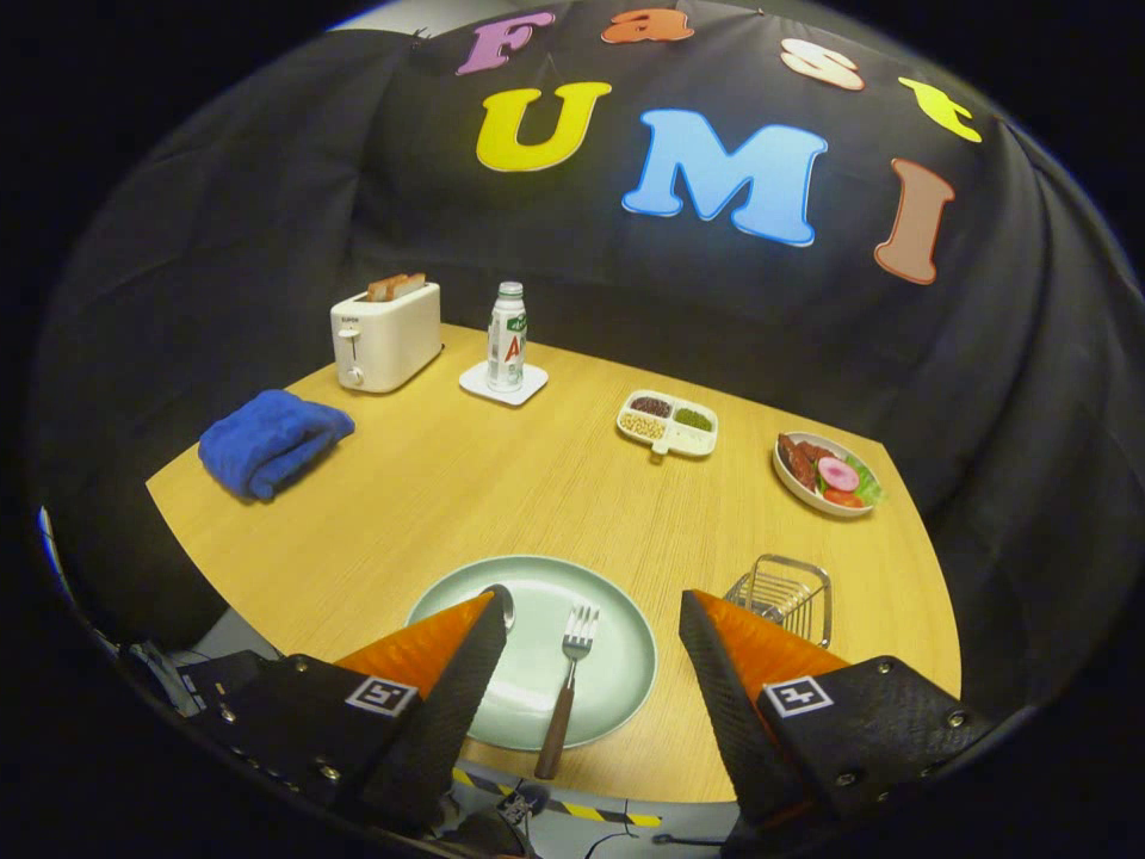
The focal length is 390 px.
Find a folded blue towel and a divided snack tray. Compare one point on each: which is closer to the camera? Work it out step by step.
Folded blue towel: pixel (272, 443), depth: about 33.4 cm
Divided snack tray: pixel (669, 425), depth: about 60.4 cm
Compare the depths: 33.4 < 60.4
Closer to the camera: folded blue towel
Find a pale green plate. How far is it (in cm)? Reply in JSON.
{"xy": [618, 669], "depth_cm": 27.3}
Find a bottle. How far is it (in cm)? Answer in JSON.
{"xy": [508, 338], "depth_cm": 58.1}
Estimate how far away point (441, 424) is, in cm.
55.2
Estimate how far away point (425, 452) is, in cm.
49.1
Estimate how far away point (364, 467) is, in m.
0.444
